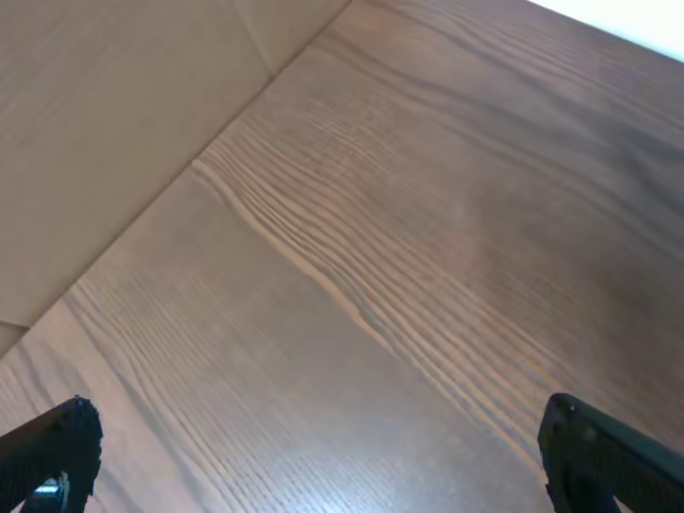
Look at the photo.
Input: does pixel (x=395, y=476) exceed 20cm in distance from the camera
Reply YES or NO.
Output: YES
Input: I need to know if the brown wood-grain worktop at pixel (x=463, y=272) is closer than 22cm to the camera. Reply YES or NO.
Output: NO
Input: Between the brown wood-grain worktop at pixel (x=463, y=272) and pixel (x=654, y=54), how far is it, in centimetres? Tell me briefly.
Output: Close to 26.1cm.
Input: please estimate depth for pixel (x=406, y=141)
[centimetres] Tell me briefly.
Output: Pixel (x=406, y=141) sits about 44.6cm away.
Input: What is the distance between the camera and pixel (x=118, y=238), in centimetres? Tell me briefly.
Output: Somewhere near 47.9cm.
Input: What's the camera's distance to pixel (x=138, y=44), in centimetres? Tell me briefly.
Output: I'd estimate 38.4cm.
